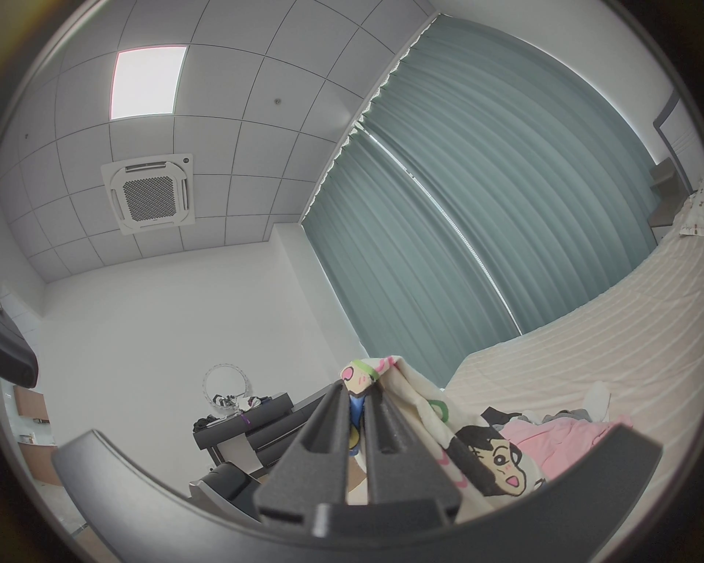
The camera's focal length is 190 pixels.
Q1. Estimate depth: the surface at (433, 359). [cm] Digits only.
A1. 168

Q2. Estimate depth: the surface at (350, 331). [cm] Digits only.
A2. 244

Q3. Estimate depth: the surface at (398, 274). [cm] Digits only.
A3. 182

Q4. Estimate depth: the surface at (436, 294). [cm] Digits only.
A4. 155

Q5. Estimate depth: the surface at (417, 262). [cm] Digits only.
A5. 164

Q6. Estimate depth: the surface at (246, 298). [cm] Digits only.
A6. 231

